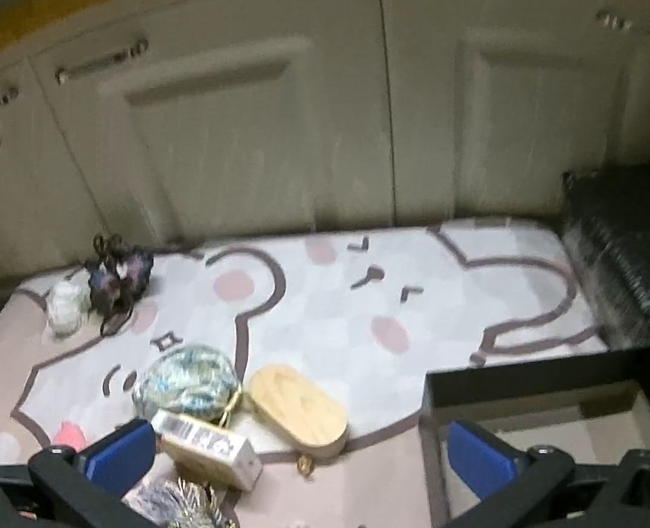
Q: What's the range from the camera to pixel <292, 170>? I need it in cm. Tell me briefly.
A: From the lens, pixel <292, 170> is about 47.9 cm away.
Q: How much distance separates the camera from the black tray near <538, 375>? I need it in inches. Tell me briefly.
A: The estimated depth of the black tray near <538, 375> from the camera is 11.8 in.
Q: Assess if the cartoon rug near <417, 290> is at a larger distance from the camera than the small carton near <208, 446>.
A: yep
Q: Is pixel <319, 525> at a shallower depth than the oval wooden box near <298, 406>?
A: yep
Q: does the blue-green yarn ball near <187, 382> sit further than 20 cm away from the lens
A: yep
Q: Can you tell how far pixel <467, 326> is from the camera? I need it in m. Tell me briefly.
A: Measured from the camera, pixel <467, 326> is 0.405 m away.
